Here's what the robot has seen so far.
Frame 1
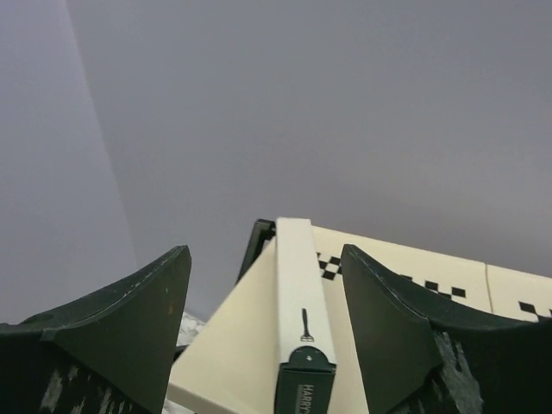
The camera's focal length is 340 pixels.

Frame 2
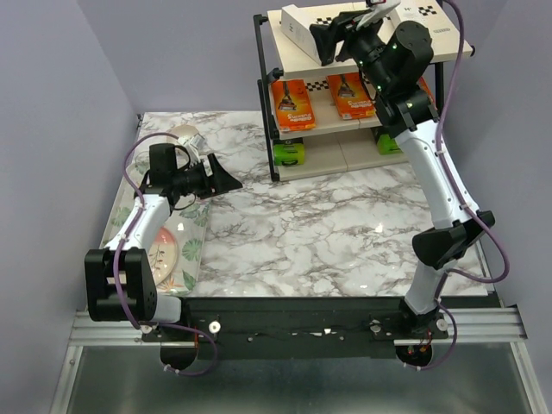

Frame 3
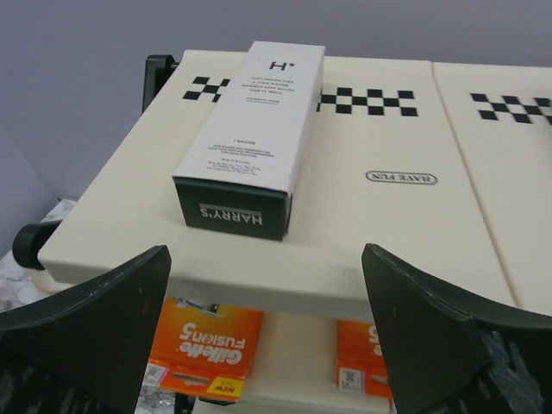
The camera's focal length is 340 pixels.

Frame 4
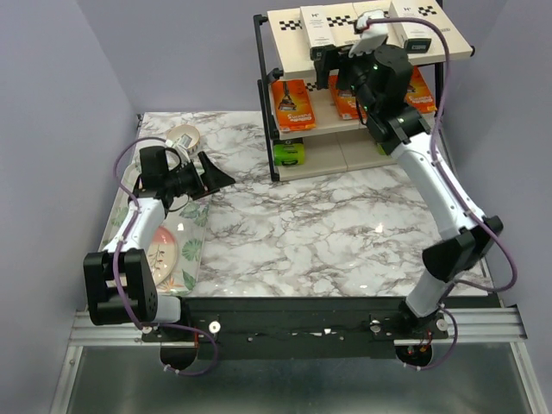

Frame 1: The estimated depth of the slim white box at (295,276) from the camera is 0.255 metres.
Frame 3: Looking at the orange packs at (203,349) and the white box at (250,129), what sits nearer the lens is the white box.
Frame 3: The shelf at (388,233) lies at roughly 0.177 metres from the camera.
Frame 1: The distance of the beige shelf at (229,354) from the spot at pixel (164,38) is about 0.520 metres.
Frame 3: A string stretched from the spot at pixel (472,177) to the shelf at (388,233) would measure 0.075 metres.
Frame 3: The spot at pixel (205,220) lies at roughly 0.173 metres from the camera.
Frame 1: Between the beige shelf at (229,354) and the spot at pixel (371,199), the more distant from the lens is the spot at pixel (371,199).
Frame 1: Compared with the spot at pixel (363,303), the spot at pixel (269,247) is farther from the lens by 0.272 metres.
